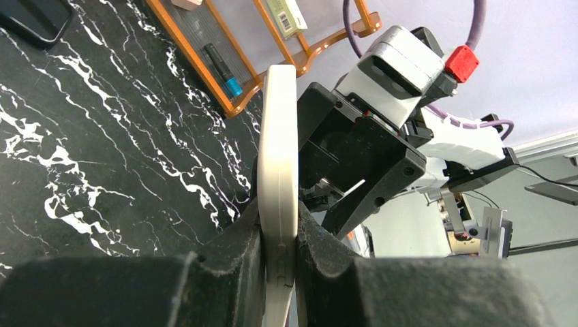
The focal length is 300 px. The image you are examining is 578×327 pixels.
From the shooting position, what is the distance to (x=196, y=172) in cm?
45.5

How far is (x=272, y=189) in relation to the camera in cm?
9.2

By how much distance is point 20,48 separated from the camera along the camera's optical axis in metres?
0.295

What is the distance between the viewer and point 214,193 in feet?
1.550

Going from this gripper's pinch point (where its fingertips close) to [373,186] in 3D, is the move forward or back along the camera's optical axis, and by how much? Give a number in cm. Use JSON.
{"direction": "forward", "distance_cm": 7.7}

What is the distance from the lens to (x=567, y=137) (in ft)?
2.180

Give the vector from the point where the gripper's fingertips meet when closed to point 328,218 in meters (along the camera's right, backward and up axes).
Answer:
(0.040, -0.103, -0.027)

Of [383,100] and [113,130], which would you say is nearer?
[383,100]

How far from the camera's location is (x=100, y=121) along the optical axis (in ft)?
1.129

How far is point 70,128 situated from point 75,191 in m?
0.070

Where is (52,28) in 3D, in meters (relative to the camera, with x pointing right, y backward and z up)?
(-0.254, -0.319, 0.151)

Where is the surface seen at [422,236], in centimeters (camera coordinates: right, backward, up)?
(122.4, -257.4, -61.2)

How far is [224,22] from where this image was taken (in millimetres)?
632

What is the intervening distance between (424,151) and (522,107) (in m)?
0.445

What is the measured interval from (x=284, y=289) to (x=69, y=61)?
1.213ft

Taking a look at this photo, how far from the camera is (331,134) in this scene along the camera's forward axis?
23.3 centimetres

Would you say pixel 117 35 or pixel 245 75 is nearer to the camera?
pixel 117 35

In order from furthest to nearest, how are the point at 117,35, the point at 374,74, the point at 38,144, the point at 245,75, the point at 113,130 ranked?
the point at 245,75
the point at 117,35
the point at 113,130
the point at 38,144
the point at 374,74

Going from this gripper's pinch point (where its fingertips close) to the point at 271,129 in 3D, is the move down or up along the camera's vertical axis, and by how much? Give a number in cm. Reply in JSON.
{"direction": "up", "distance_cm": 3.0}

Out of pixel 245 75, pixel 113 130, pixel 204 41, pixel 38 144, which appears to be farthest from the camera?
pixel 245 75

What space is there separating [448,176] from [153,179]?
18.48 inches

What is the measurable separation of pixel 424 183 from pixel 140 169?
0.466 meters

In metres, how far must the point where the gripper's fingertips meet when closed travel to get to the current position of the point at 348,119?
0.103

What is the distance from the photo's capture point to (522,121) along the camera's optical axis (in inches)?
26.92

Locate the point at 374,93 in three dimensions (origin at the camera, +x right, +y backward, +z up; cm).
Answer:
(6.7, -21.8, 5.4)

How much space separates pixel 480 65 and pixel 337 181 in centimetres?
57.9

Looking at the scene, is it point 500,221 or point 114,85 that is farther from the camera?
point 500,221
